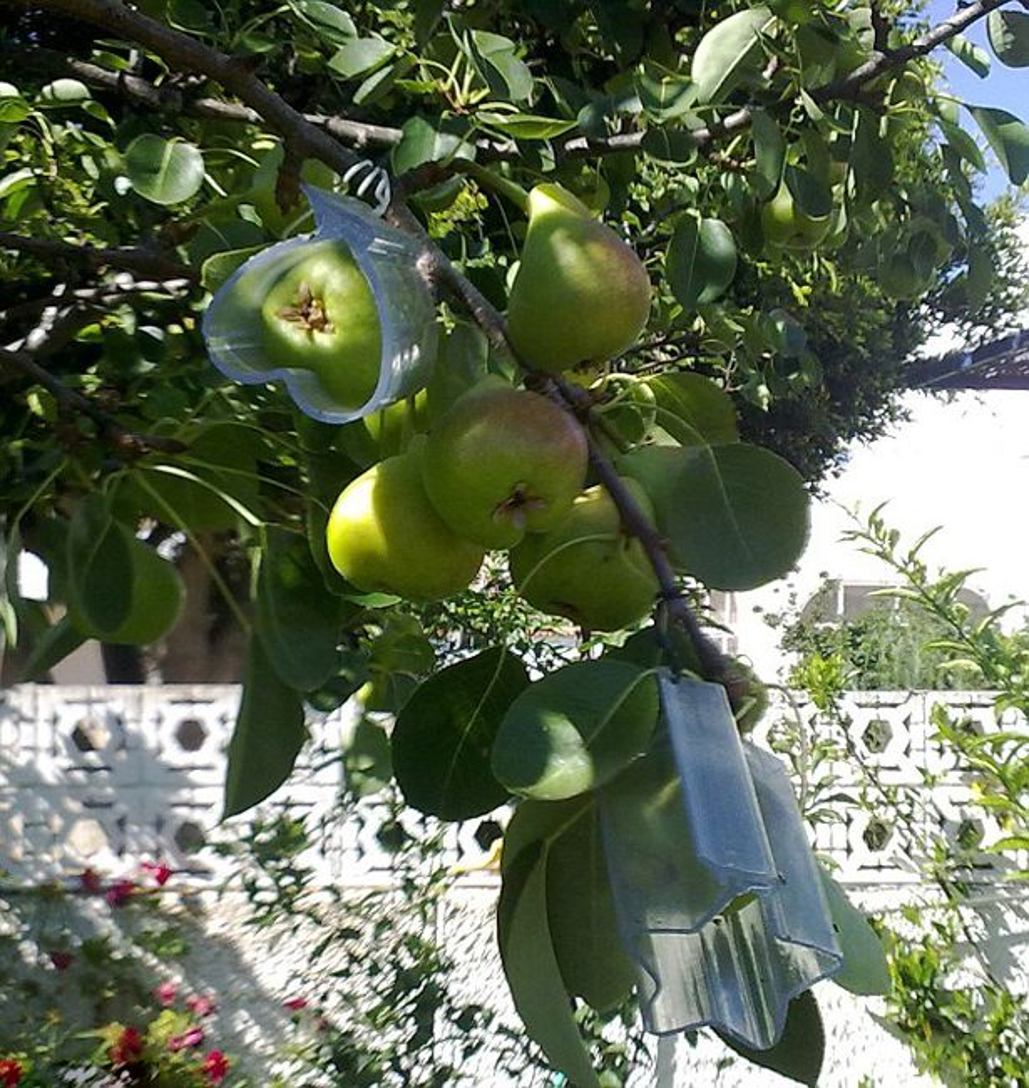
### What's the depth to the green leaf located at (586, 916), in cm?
roughly 66.5cm

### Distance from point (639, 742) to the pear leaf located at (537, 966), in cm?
roughly 10.0cm

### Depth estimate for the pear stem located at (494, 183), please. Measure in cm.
roughly 79.3cm

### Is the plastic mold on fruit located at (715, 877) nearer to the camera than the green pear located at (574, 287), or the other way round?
the plastic mold on fruit

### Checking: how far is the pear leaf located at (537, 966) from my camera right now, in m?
roughly 0.660m

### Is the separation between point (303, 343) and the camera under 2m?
yes

